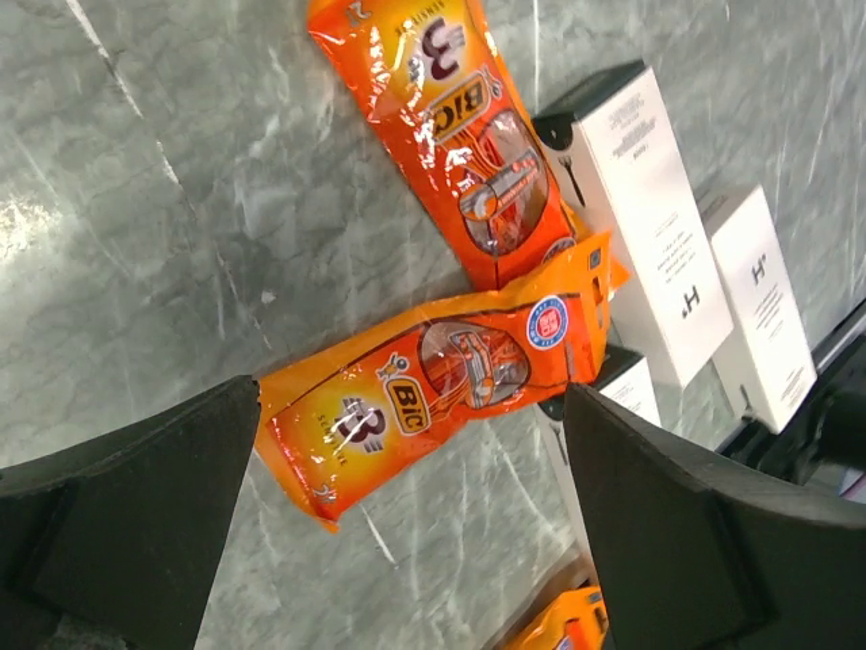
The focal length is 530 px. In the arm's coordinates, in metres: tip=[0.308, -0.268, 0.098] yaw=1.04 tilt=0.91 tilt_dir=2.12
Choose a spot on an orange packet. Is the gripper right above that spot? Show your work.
Orange packet: at (366, 406)
Spot straight below the gripper: (320, 352)
Gap right in the picture ≈ 0.016 m
Gap up in the picture ≈ -0.022 m
Picture right, in the arm's axes = (cos(yaw), sin(yaw)) = (cos(1.04), sin(1.04)) = (0.506, 0.862)
Picture up, in the arm's axes = (-sin(yaw), cos(yaw)) = (-0.862, 0.506)
Move = gap right × picture right + gap up × picture up = 0.016 × (0.506, 0.862) + (-0.022) × (-0.862, 0.506) = (0.027, 0.003) m
Target = tip + move = (0.308, -0.268) + (0.027, 0.003) = (0.335, -0.265) m
Distance to move = √(0.027² + 0.003²) = 0.027 m
Lined up (within 0.02 m)? 0.027 ≥ 0.02, so no
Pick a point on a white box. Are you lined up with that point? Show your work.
White box: at (765, 364)
Spot straight below the gripper: (320, 352)
Gap right in the picture ≈ 0.289 m
Gap up in the picture ≈ -0.025 m
Picture right, in the arm's axes = (cos(yaw), sin(yaw)) = (cos(1.04), sin(1.04)) = (0.506, 0.862)
Picture up, in the arm's axes = (-sin(yaw), cos(yaw)) = (-0.862, 0.506)
Move = gap right × picture right + gap up × picture up = 0.289 × (0.506, 0.862) + (-0.025) × (-0.862, 0.506) = (0.168, 0.236) m
Target = tip + move = (0.308, -0.268) + (0.168, 0.236) = (0.476, -0.032) m
Distance to move = √(0.168² + 0.236²) = 0.290 m
Lined up (within 0.02 m)? 0.290 ≥ 0.02, so no
